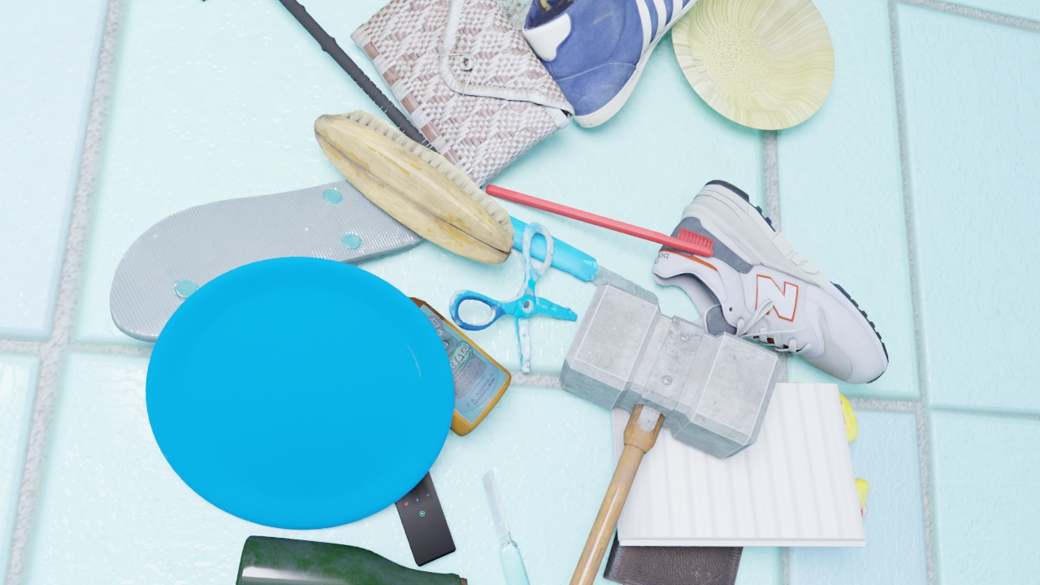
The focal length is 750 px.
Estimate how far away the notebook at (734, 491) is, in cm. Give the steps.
Edges: (620, 515), (862, 515)
Actual span across the view ≈ 21.3 cm
Apparent span = 862 - 620 = 242 px
Depth = focal length × actual span / apparent span = 750 × 21.3 / 242 = 66.0 cm
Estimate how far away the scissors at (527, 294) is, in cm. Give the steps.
Edges: (545, 227), (456, 326)
Actual span across the view ≈ 11.6 cm
Apparent span = √((545 - 456)² + (326 - 227)²) = 133 px
Depth = focal length × actual span / apparent span = 750 × 11.6 / 133 = 65.4 cm
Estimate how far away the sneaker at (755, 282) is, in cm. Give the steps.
Edges: (687, 206), (867, 383)
Actual span across the view ≈ 23.7 cm
Apparent span = √((867 - 687)² + (383 - 206)²) = 252 px
Depth = focal length × actual span / apparent span = 750 × 23.7 / 252 = 70.5 cm
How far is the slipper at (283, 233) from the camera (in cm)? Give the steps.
Edges: (112, 320), (394, 219)
Actual span across the view ≈ 24.8 cm
Apparent span = √((394 - 112)² + (320 - 219)²) = 300 px
Depth = focal length × actual span / apparent span = 750 × 24.8 / 300 = 62.0 cm
